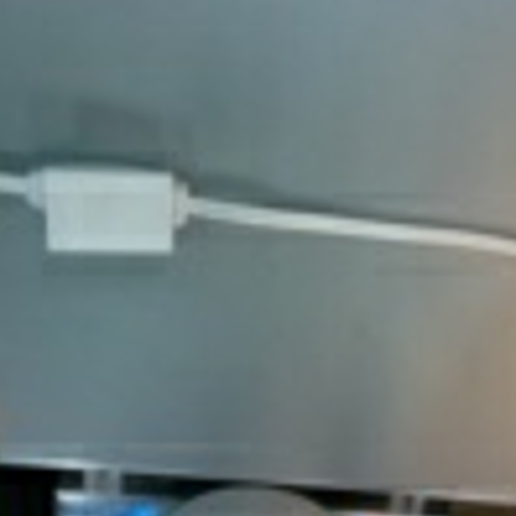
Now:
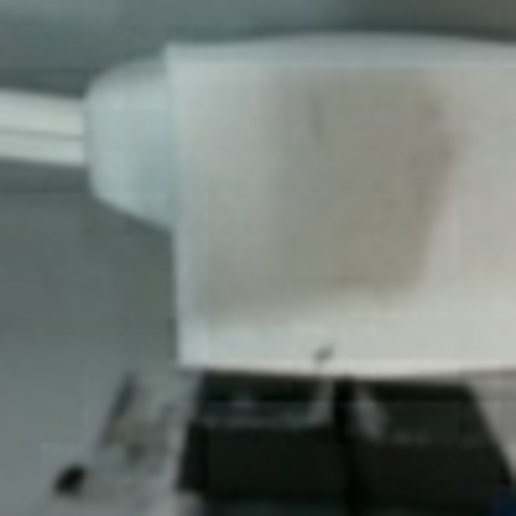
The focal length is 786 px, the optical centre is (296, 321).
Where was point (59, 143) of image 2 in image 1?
[21, 188]
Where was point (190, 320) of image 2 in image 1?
[53, 234]
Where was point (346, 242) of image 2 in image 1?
[93, 214]
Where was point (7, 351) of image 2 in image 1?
out of view
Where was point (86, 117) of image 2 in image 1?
[28, 181]
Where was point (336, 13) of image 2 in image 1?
[101, 157]
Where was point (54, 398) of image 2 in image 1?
[13, 277]
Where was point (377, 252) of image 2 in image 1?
[100, 217]
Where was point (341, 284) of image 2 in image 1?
[92, 225]
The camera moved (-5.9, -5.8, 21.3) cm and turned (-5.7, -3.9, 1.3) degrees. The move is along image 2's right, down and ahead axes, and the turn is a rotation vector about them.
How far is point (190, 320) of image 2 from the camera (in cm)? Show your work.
Match in image 1: (53, 234)
Lens distortion: small
Corrected for the turn = (53, 234) rotated by (5.7, 3.9, -1.3) degrees = (104, 161)
Parallax in y = 161 - 320 = -159 px
Pixels from centre = 161 - 321 = -160 px
Depth = (focal length * move down - pixels from centre * move ahead) / parallax = (786 * (-5.8) - (-160) * 21.3) / (-159) = (-4558.8 - (-3408)) / (-159) = -1150.8 / (-159) = 7.2 cm
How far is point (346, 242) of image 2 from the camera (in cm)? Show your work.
Match in image 1: (93, 214)
Lens distortion: small
Corrected for the turn = (93, 214) rotated by (5.7, 3.9, -1.3) degrees = (143, 139)
Parallax in x = 143 - 346 = -203 px
Pixels from centre = 143 - 296 = -153 px
Depth = (focal length * move right - pixels from centre * move ahead) / parallax = (786 * (-5.9) - (-153) * 21.3) / (-203) = (-4637.4 - (-3258.9)) / (-203) = -1378.5 / (-203) = 6.8 cm
